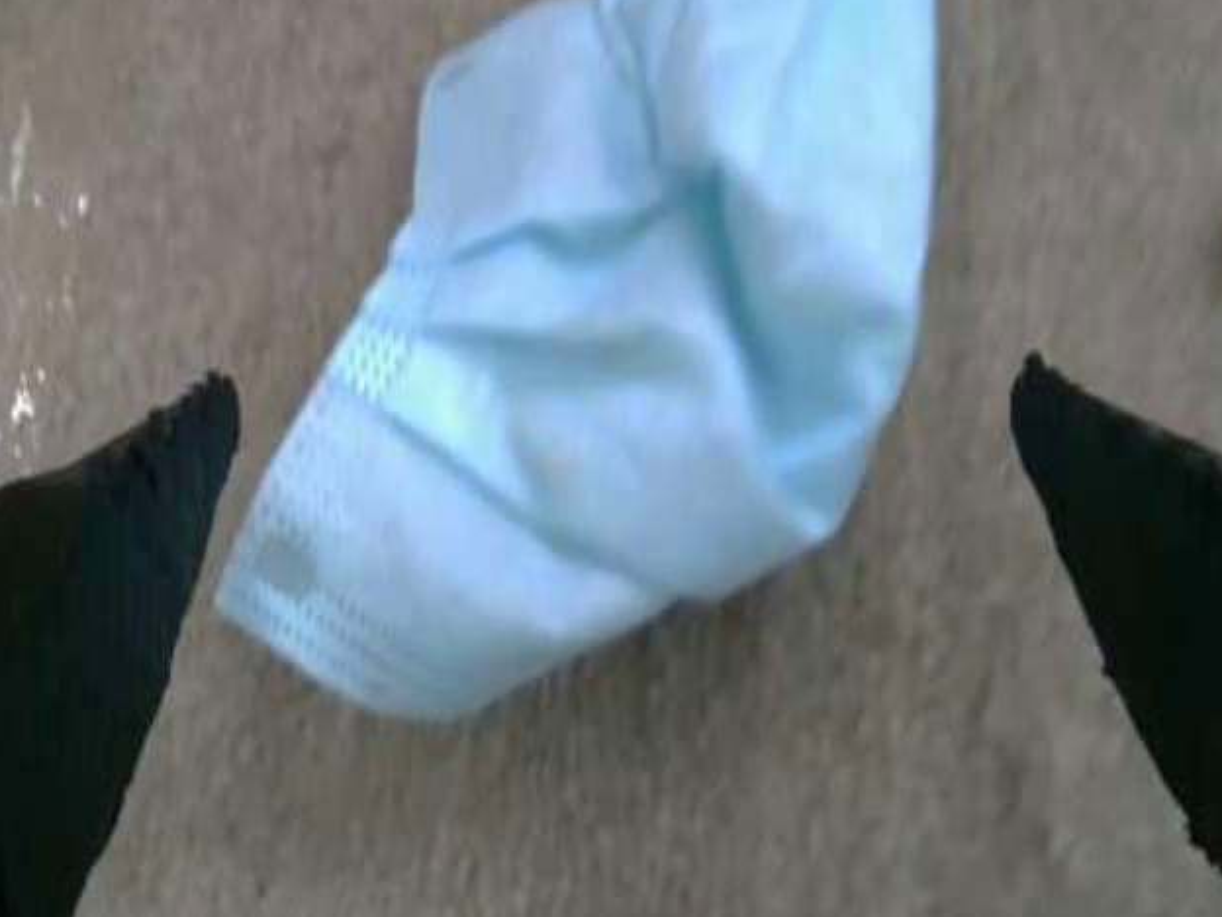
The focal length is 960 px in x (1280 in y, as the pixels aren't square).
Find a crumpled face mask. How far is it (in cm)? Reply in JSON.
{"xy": [639, 294], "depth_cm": 12.9}
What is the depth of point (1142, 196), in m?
0.14
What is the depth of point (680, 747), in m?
0.14
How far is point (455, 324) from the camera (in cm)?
13.4
